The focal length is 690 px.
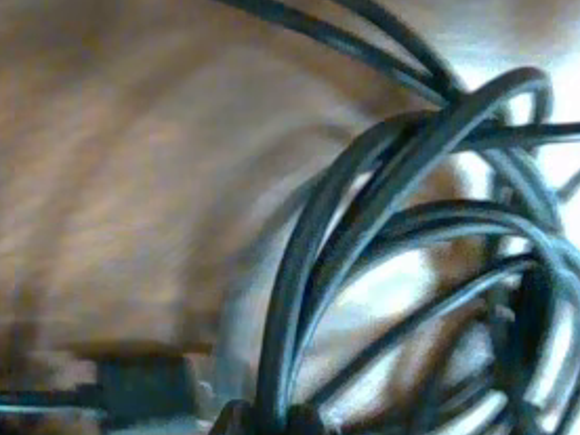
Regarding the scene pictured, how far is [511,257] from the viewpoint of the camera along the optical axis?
0.159 metres

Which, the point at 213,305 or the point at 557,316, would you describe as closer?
the point at 213,305

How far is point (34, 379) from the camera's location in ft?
0.387

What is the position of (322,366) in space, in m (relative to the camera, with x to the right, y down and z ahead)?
(0.007, 0.032, 0.148)

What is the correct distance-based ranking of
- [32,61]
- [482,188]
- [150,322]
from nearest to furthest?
[32,61], [150,322], [482,188]

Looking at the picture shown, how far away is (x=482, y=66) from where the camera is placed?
0.480 feet

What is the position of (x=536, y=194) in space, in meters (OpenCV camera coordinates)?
(0.053, -0.005, 0.148)

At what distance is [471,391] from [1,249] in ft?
0.381

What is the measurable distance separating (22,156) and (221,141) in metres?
0.034

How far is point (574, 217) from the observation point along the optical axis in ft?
0.572

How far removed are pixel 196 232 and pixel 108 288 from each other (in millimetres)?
18

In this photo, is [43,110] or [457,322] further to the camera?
[457,322]

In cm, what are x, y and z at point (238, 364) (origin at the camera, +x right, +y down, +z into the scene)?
(-1.0, 2.9, 13.7)

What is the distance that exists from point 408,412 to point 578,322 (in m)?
0.048

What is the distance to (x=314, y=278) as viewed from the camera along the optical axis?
0.348 ft

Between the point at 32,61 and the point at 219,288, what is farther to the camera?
the point at 219,288

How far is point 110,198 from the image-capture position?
116 millimetres

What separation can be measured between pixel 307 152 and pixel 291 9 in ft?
0.089

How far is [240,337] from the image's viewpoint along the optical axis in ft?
0.445

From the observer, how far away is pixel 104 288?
0.391 feet

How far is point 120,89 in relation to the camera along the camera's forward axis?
111mm

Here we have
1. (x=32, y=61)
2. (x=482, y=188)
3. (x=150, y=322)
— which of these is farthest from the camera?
(x=482, y=188)

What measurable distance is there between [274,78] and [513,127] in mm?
54
